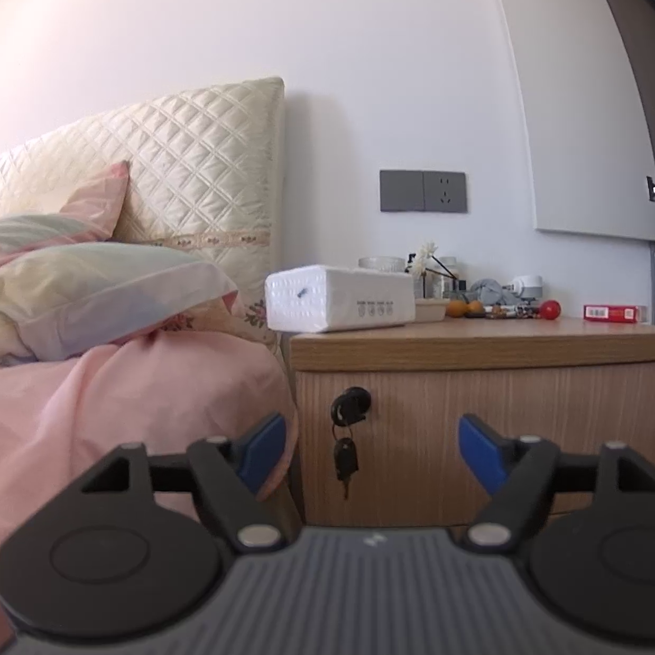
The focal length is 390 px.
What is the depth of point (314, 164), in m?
0.712
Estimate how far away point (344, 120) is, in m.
0.705
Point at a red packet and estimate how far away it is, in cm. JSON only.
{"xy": [614, 314], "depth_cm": 43.7}
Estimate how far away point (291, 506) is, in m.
0.441
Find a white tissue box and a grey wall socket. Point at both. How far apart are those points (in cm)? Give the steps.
White tissue box: pixel (340, 297), depth ≈ 33.4 cm
Grey wall socket: pixel (423, 191), depth ≈ 71.9 cm
Offset in the image plane ≈ 26.6 cm
Depth offset = 71.9 − 33.4 = 38.5 cm
Straight-line distance = √(offset in the image plane² + depth offset²) = √(26.6² + 38.5²) = 46.8 cm
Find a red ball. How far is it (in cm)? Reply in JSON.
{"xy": [549, 310], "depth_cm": 51.4}
